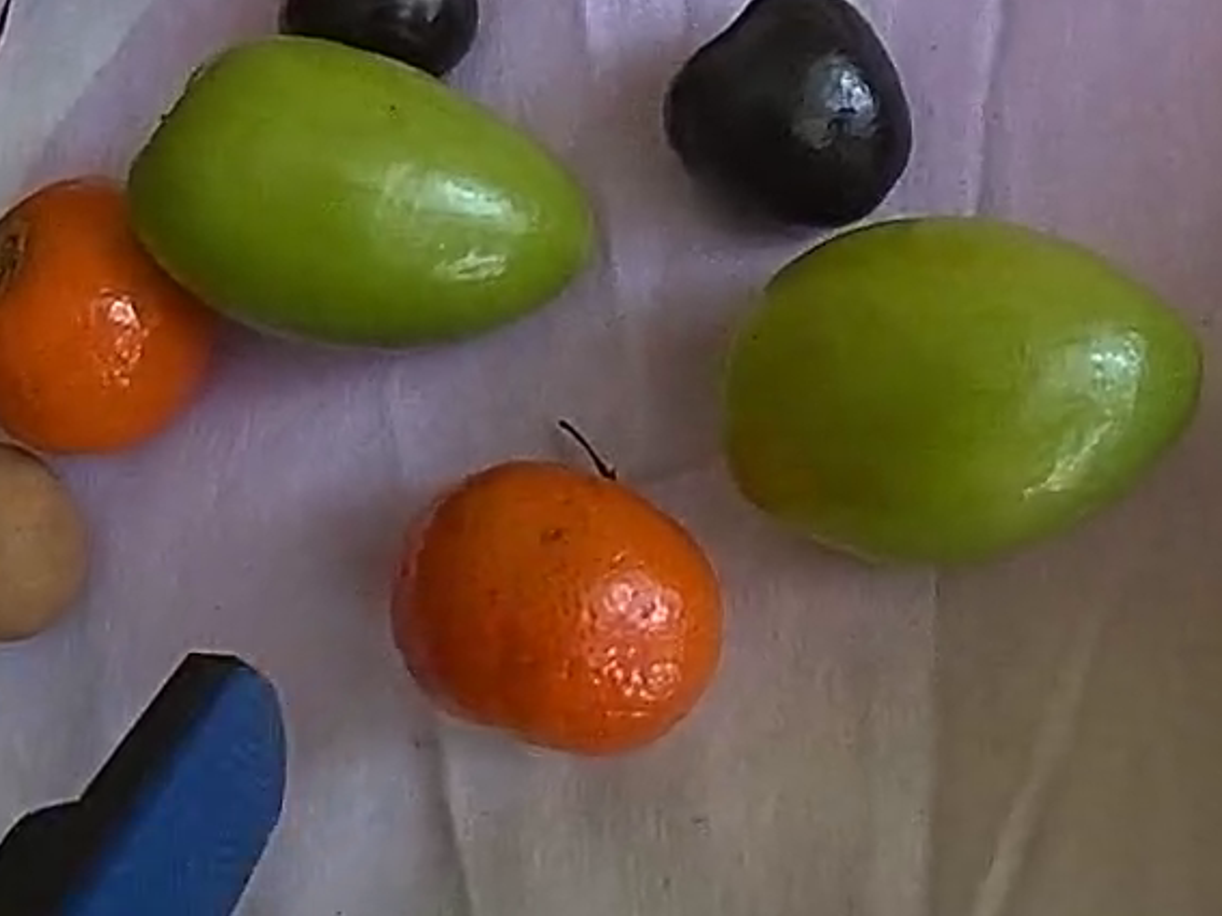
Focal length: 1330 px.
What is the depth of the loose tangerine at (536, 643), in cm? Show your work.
Real size ≈ 3.4 cm
Opposite edges: (477, 725), (643, 496)
Size in pixels = √((643 − 477)² + (725 − 496)²) = 283 px
Depth = focal length × real size / size in pixels = 1330 × 3.4 / 283 = 16.0 cm
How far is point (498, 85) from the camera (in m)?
0.185
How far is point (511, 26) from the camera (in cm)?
18.7
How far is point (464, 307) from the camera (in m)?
0.166
